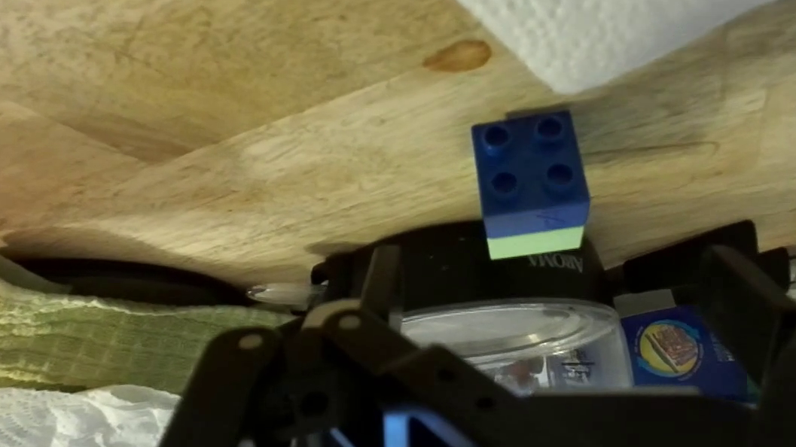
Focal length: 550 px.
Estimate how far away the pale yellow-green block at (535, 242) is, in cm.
18.5
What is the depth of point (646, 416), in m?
0.09
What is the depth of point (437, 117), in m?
0.17
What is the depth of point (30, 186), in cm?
17.9
